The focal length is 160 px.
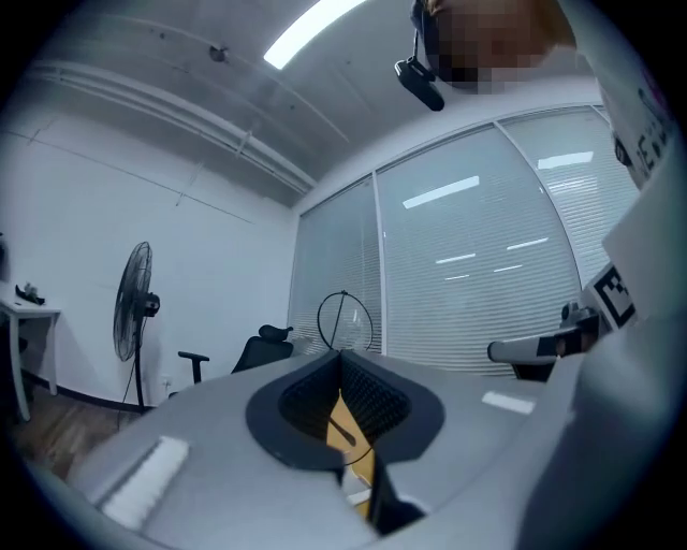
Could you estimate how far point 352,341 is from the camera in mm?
1092

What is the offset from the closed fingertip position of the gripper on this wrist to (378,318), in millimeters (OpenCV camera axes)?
(243, 250, 905)

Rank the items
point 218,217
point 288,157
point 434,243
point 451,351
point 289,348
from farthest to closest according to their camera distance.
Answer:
point 288,157
point 218,217
point 289,348
point 434,243
point 451,351

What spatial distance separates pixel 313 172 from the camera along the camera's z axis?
7.065 feet

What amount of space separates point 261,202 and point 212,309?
1434 millimetres

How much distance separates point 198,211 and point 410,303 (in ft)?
6.86

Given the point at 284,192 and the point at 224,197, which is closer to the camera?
the point at 224,197

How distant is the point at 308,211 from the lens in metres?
1.93

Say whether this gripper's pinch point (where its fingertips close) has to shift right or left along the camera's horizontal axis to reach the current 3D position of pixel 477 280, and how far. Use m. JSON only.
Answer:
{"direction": "right", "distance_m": 0.707}

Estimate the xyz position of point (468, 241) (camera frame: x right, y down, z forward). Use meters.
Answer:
(0.724, -0.173, 0.762)

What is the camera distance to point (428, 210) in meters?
0.96

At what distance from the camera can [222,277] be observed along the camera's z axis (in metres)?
1.40

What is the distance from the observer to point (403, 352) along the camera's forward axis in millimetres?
851

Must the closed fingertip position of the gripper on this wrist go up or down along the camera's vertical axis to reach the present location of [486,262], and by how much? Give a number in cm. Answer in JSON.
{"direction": "up", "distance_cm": 10.2}

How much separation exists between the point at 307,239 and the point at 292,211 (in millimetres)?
754

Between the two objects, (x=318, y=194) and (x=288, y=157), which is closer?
(x=318, y=194)

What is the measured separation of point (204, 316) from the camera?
3.935 feet

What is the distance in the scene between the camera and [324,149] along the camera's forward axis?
2.16 meters

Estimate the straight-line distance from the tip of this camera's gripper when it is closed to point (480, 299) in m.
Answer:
0.90

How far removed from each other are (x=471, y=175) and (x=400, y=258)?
752 millimetres

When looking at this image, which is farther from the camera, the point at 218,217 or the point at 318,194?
the point at 318,194

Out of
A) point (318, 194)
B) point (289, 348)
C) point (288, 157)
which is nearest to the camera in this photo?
point (289, 348)

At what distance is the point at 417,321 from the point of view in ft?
2.80

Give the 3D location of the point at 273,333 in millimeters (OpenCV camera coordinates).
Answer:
(-595, 552, 1336)

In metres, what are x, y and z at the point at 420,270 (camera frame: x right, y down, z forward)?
(0.485, -0.011, 0.916)

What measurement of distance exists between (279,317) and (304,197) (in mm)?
1614

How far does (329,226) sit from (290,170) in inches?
36.28
